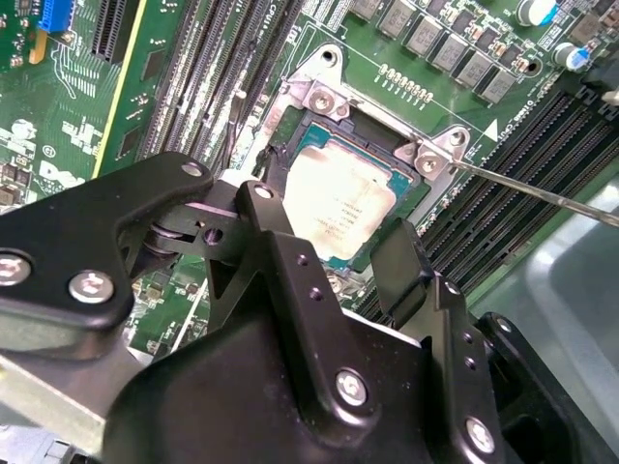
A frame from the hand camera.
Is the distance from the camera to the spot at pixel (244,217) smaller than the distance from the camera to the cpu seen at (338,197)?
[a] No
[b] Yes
b

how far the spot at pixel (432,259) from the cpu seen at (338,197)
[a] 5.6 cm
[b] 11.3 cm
a

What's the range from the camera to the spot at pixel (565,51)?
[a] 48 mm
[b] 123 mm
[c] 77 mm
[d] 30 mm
b

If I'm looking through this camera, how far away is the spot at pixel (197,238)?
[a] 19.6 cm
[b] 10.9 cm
b

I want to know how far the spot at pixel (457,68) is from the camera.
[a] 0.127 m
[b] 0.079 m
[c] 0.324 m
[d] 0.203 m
a

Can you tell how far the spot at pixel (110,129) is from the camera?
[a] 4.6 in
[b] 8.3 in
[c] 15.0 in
a

